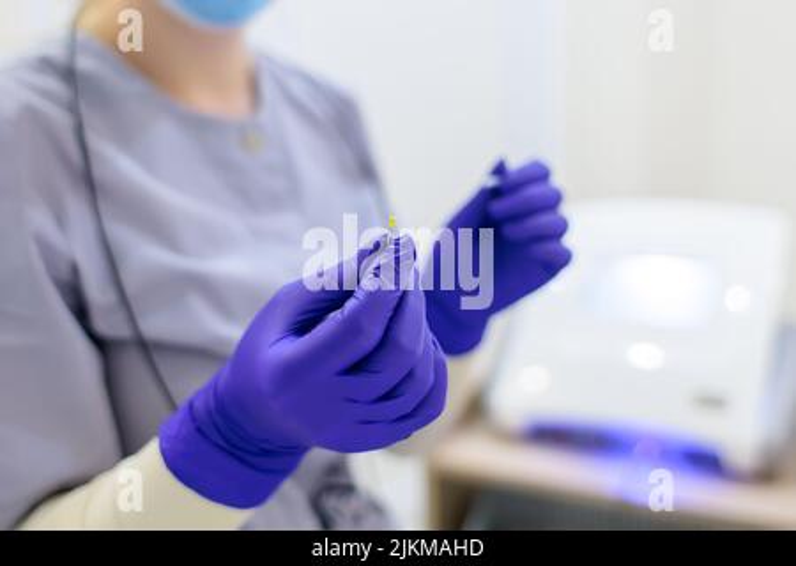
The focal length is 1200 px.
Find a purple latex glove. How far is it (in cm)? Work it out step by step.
Location: (312, 382)
Endpoints: (177, 474), (425, 305)
Apparent size = √((425 − 177)² + (474 − 305)²) = 300 px
True size ≈ 18.0 cm
Distance = focal length × true size ÷ apparent size = 1200 × 18.0 ÷ 300 = 72.0 cm
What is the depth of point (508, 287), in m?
0.919
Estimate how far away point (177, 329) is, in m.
0.901
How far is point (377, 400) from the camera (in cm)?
71.6
